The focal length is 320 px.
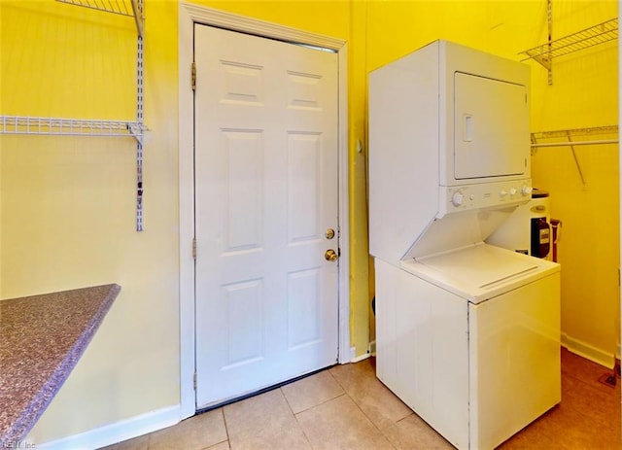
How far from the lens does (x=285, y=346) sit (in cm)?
201

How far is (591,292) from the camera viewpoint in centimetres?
227

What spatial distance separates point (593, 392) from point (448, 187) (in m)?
1.64

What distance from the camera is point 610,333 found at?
2.16 meters

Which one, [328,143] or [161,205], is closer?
[161,205]

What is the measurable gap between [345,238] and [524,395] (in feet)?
4.12

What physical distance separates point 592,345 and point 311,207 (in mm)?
2217

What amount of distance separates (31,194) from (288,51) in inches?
58.0

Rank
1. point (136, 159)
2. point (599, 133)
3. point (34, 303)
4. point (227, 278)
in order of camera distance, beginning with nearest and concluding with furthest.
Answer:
point (34, 303)
point (136, 159)
point (227, 278)
point (599, 133)

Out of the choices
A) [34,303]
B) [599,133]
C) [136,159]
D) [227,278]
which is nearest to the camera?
[34,303]

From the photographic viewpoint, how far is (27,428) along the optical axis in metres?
0.65

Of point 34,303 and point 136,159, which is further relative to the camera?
point 136,159

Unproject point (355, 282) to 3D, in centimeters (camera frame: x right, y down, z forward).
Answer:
(31, 40, 222)

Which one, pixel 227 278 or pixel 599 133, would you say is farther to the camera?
pixel 599 133

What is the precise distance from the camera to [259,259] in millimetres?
1893

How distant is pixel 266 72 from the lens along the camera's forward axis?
1.81 m

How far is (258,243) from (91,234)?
81cm

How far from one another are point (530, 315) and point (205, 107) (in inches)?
76.9

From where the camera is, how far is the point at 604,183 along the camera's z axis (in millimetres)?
2152

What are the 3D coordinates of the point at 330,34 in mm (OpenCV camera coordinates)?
(124, -1189, 1992)

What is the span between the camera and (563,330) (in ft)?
7.99

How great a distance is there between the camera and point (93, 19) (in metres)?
1.42

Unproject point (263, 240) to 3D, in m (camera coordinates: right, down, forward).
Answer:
(-0.28, 0.09, 1.89)
